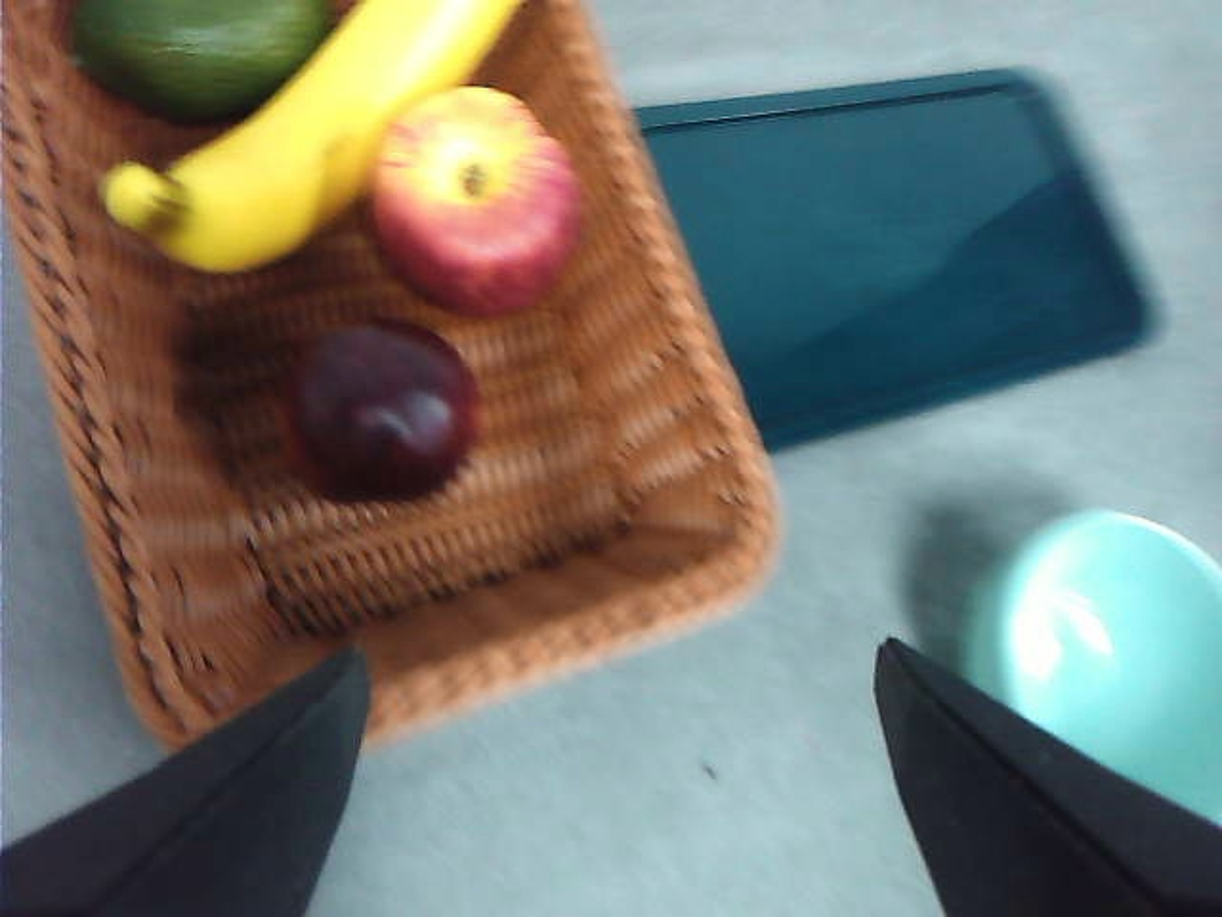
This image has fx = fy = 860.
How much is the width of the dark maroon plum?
5.5cm.
